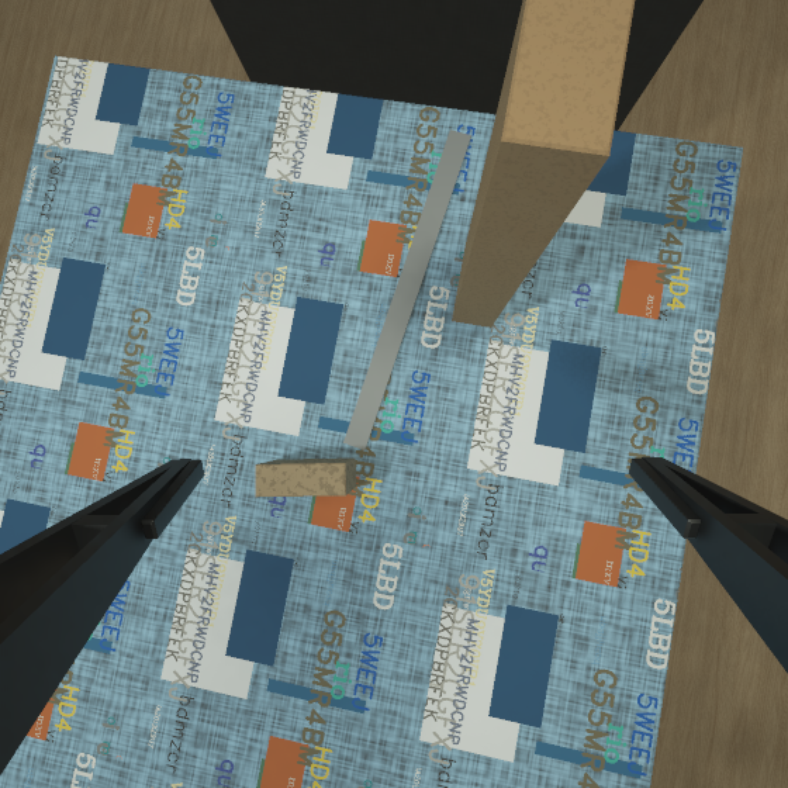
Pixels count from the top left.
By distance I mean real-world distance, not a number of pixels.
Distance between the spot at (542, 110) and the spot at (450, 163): 9.1 inches
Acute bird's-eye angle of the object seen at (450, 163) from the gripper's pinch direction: 71°
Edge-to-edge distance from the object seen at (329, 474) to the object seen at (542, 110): 4.7 inches
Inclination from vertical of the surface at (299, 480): 90°
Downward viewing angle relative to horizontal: 85°
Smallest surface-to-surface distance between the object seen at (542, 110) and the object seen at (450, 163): 0.8 inches
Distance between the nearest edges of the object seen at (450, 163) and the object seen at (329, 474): 0.3 inches
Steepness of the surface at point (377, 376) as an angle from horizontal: 0°
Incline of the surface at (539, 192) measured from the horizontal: 90°
